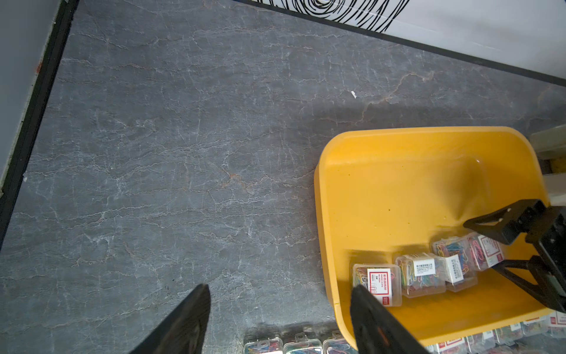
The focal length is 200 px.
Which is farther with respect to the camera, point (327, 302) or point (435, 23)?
point (435, 23)

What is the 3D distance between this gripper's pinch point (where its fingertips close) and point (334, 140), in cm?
19.3

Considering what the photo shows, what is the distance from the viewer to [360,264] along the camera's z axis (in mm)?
301

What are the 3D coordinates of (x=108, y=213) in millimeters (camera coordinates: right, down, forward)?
(-230, 43, 263)

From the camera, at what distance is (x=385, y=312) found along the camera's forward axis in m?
0.073

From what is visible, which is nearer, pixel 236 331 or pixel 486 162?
pixel 236 331

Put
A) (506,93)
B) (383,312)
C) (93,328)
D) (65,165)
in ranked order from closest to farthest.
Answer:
(383,312) → (93,328) → (65,165) → (506,93)

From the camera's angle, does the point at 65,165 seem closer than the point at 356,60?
Yes

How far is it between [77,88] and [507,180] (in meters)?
0.672

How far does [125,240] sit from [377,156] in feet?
1.270

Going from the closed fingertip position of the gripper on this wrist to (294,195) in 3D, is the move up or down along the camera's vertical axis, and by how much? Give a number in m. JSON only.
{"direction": "up", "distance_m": 0.026}

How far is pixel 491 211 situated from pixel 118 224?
0.590 m

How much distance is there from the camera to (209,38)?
12.74 inches

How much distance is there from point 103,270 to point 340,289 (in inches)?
12.63

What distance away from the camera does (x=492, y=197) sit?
34.3 centimetres

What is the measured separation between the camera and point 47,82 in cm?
27.7

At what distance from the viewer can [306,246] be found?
0.975ft

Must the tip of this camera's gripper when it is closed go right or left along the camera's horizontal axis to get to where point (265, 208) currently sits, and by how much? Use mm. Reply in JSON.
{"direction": "left", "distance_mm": 23}

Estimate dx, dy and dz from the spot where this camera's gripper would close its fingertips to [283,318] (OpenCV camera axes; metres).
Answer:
(0.003, 0.132, 0.182)

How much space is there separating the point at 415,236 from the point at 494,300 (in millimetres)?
127

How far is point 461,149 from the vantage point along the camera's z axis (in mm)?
339

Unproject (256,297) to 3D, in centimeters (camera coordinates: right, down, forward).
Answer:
(-3.4, 15.5, 27.6)

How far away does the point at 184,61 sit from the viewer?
0.311 metres

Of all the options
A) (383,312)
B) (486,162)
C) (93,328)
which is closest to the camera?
(383,312)

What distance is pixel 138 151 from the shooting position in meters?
0.281

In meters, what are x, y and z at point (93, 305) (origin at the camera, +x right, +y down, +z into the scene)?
(-0.234, 0.147, 0.245)

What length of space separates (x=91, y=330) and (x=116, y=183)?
0.562 ft
